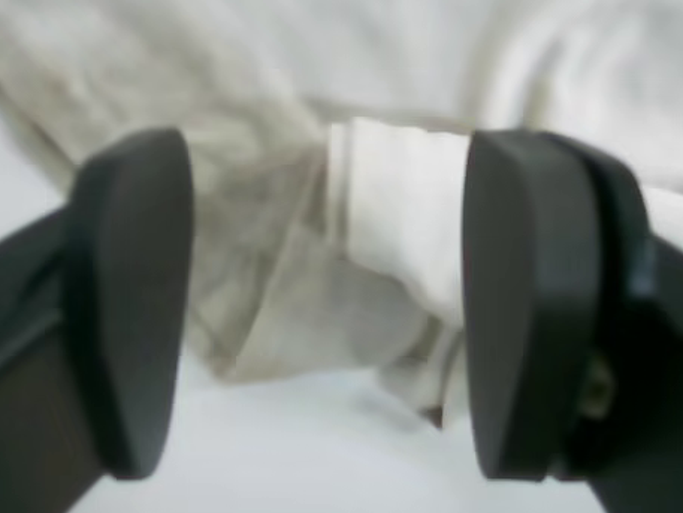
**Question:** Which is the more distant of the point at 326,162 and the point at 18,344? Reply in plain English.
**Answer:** The point at 326,162 is further away.

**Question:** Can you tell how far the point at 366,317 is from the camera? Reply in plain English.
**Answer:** Maybe 21.1 cm.

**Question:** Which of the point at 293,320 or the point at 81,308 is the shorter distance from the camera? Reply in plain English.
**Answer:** The nearer one is the point at 81,308.

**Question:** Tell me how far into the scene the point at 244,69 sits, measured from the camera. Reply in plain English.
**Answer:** Looks like 20.1 cm.

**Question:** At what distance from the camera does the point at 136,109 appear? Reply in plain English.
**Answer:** Estimated at 20.9 cm.

